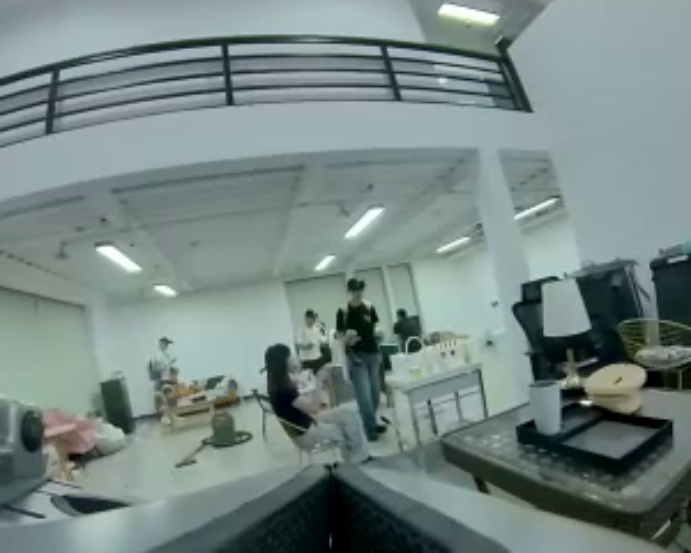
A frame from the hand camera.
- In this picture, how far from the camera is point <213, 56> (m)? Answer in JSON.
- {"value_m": 2.69}
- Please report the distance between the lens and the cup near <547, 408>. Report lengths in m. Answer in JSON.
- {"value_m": 0.74}
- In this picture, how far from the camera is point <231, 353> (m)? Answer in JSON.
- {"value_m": 5.76}
